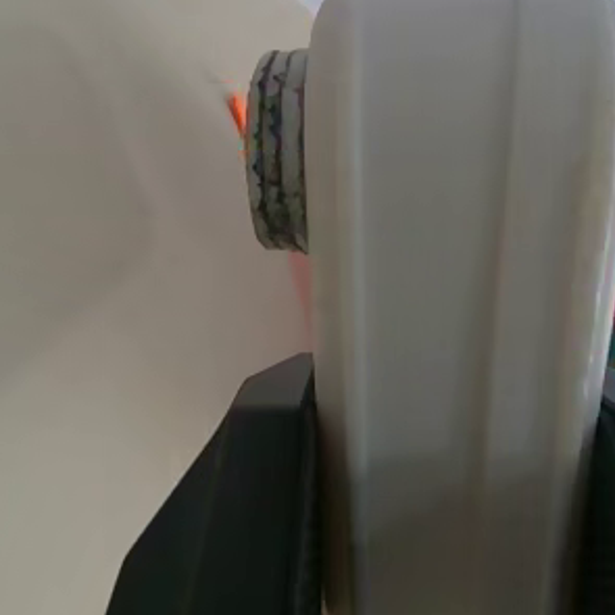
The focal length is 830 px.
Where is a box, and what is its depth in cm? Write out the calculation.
Position in the image: (465, 340)
Opposite edges: (315, 370), (605, 370)
Size in the image = 605 − 315 = 290 px
Actual size ≈ 2.5 cm
Depth = focal length × actual size / size in the image = 830 × 2.5 / 290 = 7.2 cm
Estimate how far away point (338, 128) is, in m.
0.07
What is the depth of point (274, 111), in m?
0.08
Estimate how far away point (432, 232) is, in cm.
6.7
